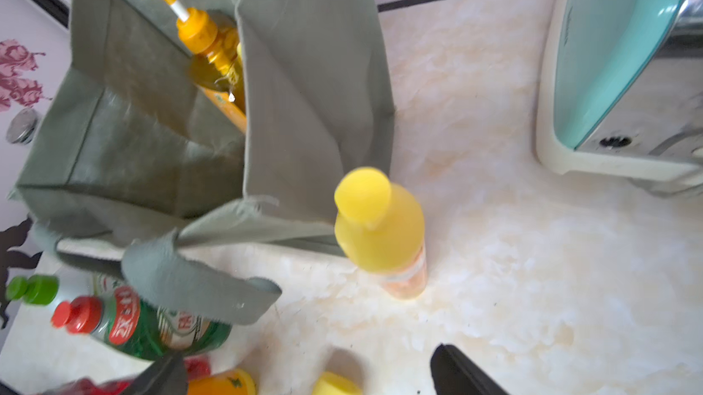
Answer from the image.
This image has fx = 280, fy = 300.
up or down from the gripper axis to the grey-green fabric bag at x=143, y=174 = down
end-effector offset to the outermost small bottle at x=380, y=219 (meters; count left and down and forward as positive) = [-0.034, -0.020, 0.059]
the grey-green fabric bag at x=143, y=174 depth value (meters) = 0.305
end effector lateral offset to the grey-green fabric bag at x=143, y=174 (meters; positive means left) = 0.180
